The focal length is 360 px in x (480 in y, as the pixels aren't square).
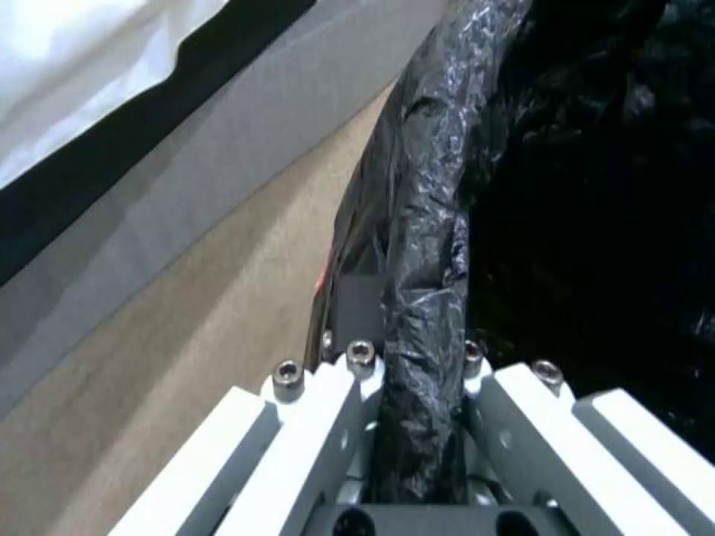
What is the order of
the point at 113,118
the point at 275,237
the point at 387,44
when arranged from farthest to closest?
1. the point at 387,44
2. the point at 275,237
3. the point at 113,118

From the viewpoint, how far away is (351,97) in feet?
2.346

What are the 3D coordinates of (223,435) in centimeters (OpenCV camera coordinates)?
(-2.8, 2.6, 7.6)

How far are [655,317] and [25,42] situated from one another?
416 millimetres

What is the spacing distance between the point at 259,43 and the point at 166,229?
23.6 cm

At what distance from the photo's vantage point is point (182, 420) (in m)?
0.456

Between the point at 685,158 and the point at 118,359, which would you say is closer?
the point at 685,158

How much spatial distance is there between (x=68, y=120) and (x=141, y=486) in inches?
12.43

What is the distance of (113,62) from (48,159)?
0.080 metres

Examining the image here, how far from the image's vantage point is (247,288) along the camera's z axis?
21.61 inches

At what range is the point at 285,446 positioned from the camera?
2.88 inches

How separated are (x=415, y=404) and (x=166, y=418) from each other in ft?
1.517

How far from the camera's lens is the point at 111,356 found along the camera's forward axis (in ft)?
1.598

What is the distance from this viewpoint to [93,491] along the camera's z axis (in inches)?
16.34

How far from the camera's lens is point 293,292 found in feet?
1.809

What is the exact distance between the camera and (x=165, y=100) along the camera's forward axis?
1.251 ft

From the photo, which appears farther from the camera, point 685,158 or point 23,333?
point 23,333

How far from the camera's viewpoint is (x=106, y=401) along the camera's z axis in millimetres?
461

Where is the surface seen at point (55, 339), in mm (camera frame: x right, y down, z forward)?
(-380, 69, 453)

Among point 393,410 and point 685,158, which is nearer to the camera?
point 393,410

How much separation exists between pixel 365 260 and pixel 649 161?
17.1cm

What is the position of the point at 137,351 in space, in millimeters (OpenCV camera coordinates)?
(-300, 87, 493)

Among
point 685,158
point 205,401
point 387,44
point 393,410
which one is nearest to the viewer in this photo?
point 393,410
